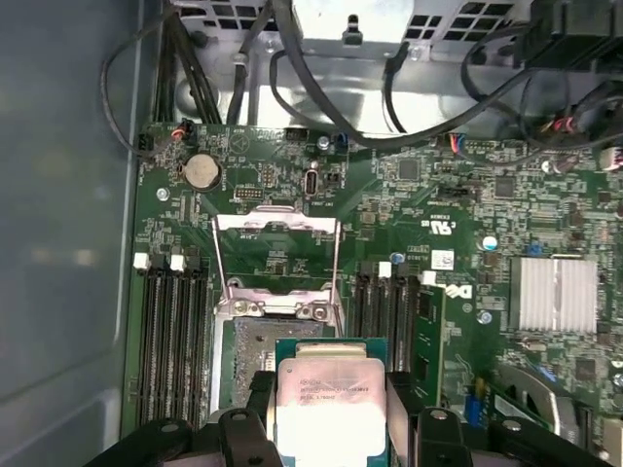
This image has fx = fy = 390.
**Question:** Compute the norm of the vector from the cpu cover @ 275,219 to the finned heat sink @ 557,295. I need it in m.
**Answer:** 0.165 metres

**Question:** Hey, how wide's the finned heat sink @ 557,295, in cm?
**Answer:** 4.6 centimetres

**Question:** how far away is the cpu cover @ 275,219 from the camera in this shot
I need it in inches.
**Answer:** 8.9 inches

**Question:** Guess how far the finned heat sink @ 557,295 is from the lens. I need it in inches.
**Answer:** 8.5 inches

